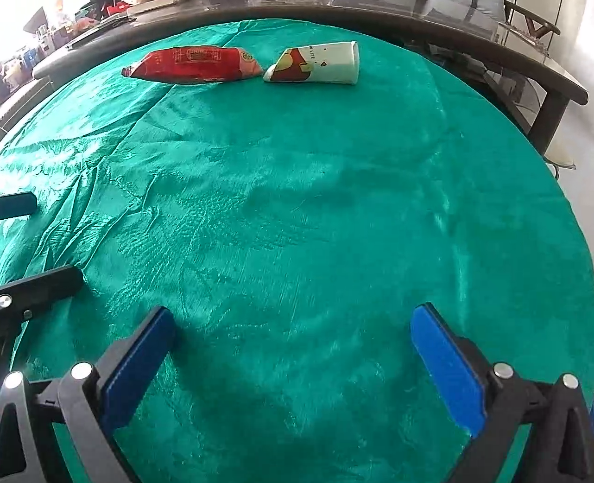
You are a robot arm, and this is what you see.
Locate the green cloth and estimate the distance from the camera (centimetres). 292,213, 14.1 cm
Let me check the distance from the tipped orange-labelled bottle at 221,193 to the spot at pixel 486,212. I'd need a view that shows the tipped orange-labelled bottle, and this one doesn't.
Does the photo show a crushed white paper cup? yes
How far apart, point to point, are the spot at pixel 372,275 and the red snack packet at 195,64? 21.8 cm
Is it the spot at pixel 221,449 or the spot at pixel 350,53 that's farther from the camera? the spot at pixel 350,53
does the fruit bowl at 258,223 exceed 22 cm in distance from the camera I don't see the fruit bowl anywhere in the frame.
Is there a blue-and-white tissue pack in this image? no
